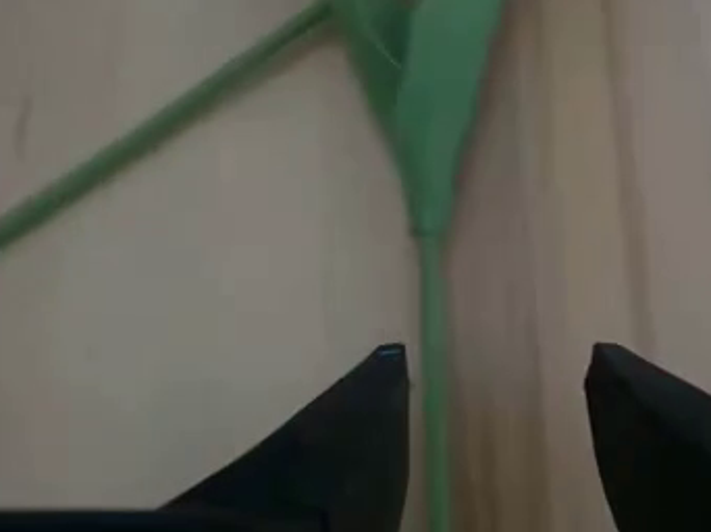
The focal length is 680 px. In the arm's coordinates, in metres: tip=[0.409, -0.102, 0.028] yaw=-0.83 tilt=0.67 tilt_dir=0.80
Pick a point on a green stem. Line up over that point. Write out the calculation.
Green stem: at (433, 358)
Going straight down, the gripper lands at: (498, 391)
Offset right in the picture ≈ -0.014 m
Offset up in the picture ≈ 0.006 m
Picture right, in the arm's axes = (cos(yaw), sin(yaw)) = (cos(-0.83), sin(-0.83)) = (0.675, -0.738)
Picture up, in the arm's axes = (-sin(yaw), cos(yaw)) = (0.738, 0.675)
Move = offset right · picture right + offset up · picture up = -0.014 · (0.675, -0.738) + 0.006 · (0.738, 0.675) = (-0.005, 0.014) m
Target = tip + move = (0.409, -0.102) + (-0.005, 0.014) = (0.404, -0.088) m
Length of the move = √((-0.005)² + 0.014²) = 0.015 m
Lined up to begin with (within 0.02 m)? 0.015 < 0.02, so yes
